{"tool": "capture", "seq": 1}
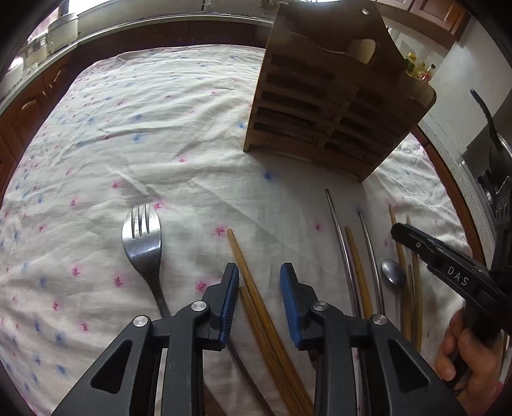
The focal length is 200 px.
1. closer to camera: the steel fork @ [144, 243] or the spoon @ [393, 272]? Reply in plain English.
The steel fork is nearer.
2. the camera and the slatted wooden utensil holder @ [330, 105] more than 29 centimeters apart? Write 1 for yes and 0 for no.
0
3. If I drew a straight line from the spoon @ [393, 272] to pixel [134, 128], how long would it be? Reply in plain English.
roughly 31.6 centimeters
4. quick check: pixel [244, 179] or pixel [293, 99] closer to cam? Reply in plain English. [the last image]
Pixel [293, 99] is nearer the lens.
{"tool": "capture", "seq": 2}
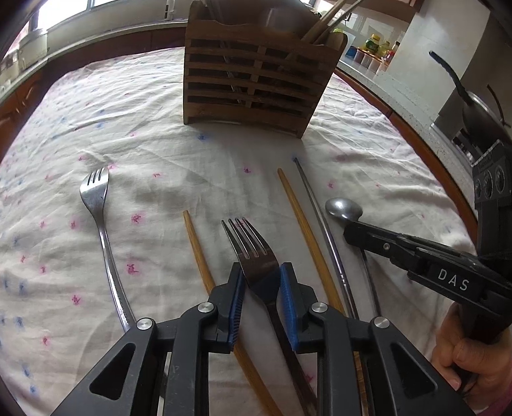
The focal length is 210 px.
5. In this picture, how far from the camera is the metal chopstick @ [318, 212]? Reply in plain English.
18.1 centimeters or so.
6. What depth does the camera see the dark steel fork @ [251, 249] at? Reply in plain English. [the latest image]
Looks like 13.8 centimeters.
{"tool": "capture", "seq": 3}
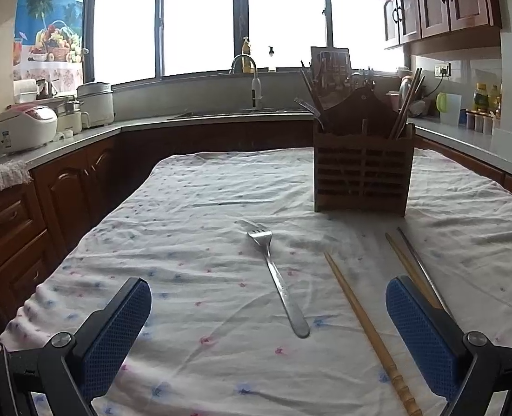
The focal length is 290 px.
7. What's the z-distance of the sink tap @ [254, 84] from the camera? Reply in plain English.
Around 193.2 centimeters.
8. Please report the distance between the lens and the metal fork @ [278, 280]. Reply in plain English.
I'd say 29.7 centimeters.
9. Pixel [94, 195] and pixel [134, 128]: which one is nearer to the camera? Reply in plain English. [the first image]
Pixel [94, 195] is nearer.
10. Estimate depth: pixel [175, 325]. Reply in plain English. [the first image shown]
6.5 centimeters from the camera.
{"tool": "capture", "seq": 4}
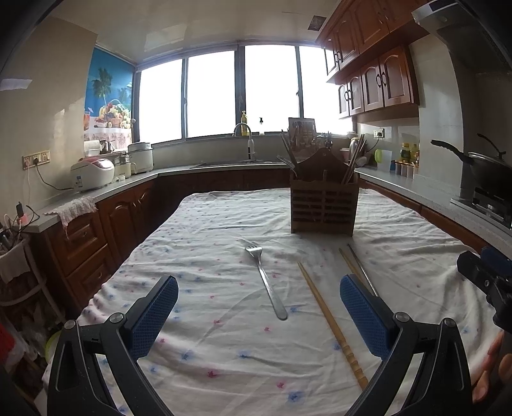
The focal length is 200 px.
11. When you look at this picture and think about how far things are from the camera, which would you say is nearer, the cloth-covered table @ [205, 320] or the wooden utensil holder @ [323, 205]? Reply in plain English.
Pretty sure it's the cloth-covered table.
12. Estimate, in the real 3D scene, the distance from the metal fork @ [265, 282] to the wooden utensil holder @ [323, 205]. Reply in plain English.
approx 22.7 centimeters
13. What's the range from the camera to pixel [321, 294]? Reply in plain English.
It's roughly 26.2 centimeters from the lens.
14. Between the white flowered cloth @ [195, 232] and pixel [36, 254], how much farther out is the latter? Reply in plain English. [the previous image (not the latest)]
It's 48.0 centimeters deeper.
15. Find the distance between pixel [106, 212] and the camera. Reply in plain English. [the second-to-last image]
Maybe 146.7 centimeters.
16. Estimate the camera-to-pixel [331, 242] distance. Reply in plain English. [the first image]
16.6 centimeters, roughly.
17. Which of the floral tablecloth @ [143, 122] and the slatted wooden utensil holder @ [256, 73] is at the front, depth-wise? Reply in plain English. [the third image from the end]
Going with the slatted wooden utensil holder.
